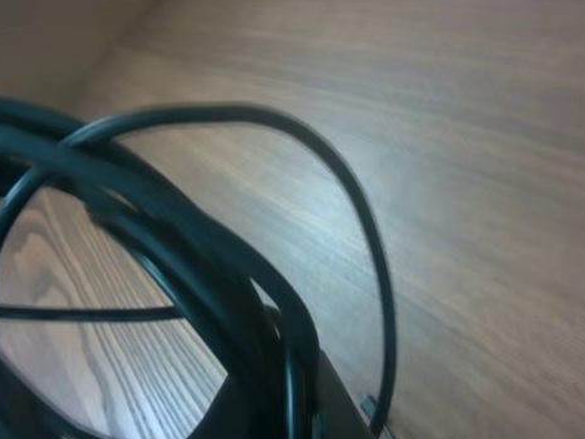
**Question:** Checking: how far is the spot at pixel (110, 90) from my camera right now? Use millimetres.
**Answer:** 663

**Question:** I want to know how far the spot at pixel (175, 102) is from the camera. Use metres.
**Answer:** 0.555

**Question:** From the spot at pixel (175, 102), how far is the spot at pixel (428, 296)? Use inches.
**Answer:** 16.8

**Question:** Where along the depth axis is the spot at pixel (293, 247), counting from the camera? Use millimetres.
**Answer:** 362

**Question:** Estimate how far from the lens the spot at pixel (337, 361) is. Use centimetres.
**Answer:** 30.1

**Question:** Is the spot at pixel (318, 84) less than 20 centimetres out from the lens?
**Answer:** No.

